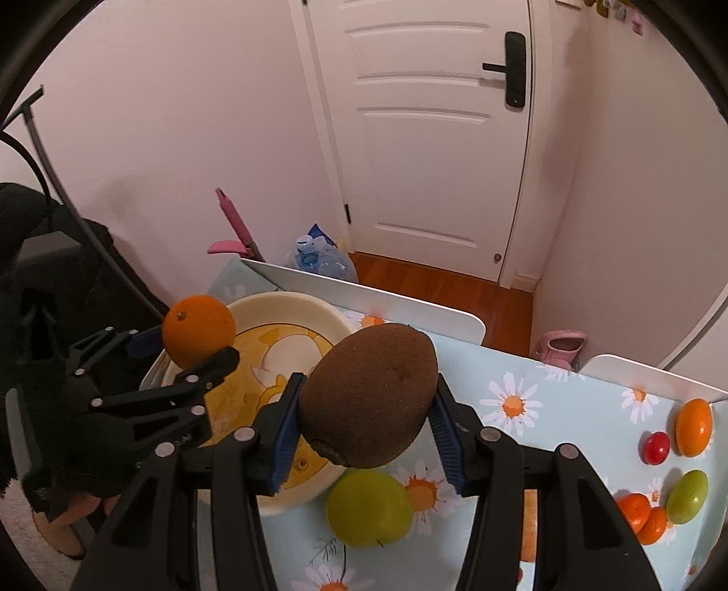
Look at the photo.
Suppose the image is cut in two down the middle and only the right piece is saved. Is the orange located at [198, 327] in the saved piece? Answer in JSON.
=> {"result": "no"}
If a robot sorting these two by position mixed up its rule and ordered them left-to-right instead of right-to-left, which comes first, the orange located at [198, 327] or the brown kiwi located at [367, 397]? Answer in JSON.
=> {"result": "the orange"}
